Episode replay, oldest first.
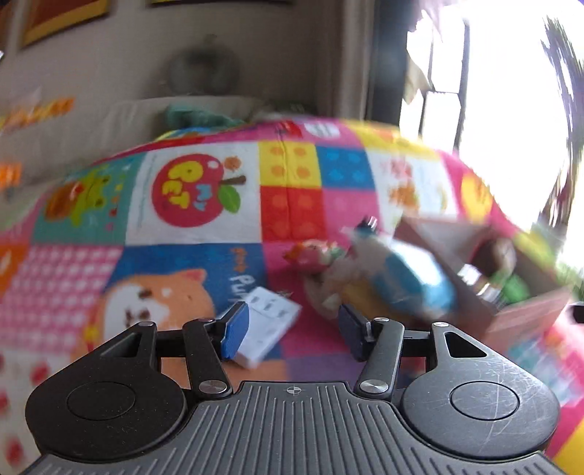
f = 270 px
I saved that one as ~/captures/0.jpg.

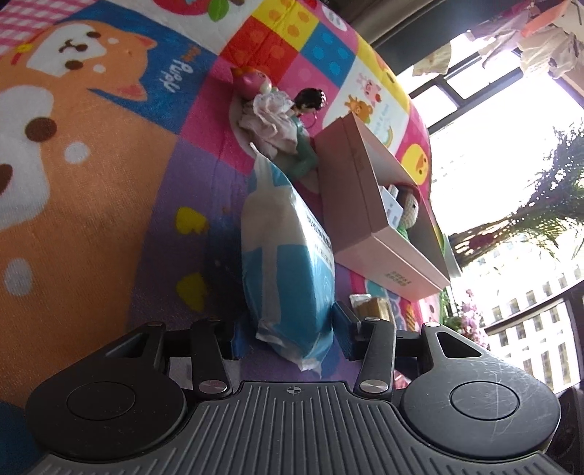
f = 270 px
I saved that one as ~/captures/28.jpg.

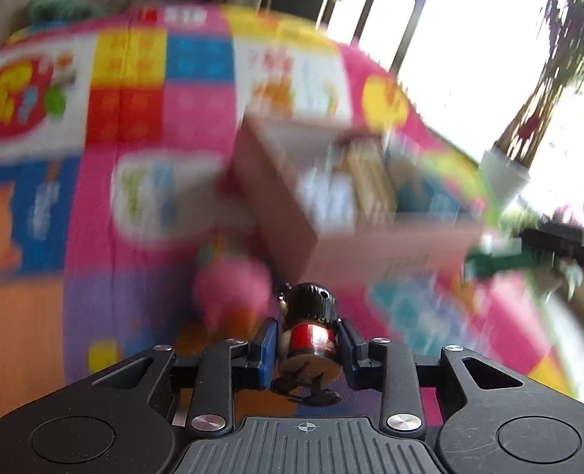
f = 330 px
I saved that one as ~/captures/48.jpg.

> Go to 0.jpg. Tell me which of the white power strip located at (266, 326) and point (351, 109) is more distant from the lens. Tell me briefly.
Point (351, 109) is further away.
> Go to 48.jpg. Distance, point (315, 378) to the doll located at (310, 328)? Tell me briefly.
Roughly 2.0 centimetres in a straight line.
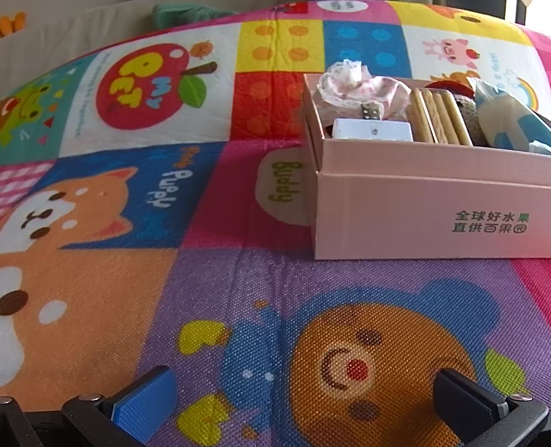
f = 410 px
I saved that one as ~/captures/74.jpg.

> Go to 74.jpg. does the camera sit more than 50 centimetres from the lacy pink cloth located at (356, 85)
Nope.
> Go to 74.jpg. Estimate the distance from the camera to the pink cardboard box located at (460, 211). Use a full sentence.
The pink cardboard box located at (460, 211) sits about 20.2 centimetres away.
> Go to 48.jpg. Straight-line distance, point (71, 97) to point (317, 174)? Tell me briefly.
32.0 centimetres or so.
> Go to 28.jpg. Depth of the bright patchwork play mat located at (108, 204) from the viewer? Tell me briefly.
12.7 centimetres from the camera.
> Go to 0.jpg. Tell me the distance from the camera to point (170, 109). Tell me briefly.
Somewhere near 85.6 centimetres.
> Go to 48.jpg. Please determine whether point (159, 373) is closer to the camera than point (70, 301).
Yep.
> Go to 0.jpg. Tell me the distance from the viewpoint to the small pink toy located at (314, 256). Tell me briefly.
It's 29.6 centimetres away.
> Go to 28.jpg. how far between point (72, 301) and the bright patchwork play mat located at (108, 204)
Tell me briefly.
My estimate is 5.8 centimetres.
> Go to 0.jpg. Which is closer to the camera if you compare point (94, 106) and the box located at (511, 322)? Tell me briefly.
The box located at (511, 322) is in front.
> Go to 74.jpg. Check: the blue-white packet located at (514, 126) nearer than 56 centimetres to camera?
Yep.
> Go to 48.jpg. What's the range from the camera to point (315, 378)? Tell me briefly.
Close to 12.2 centimetres.
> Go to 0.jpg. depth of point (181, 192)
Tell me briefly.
Somewhere near 38.0 centimetres.
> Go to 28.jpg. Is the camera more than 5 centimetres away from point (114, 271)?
Yep.
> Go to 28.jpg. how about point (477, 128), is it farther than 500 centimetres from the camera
Nope.
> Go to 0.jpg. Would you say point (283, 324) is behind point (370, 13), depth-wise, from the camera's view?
Nope.
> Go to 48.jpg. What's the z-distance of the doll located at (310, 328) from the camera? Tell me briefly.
Somewhere near 12.8 centimetres.
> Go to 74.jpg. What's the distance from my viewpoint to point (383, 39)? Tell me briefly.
It's roughly 45.2 centimetres from the lens.
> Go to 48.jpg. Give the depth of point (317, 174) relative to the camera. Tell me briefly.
Its depth is about 26.5 centimetres.
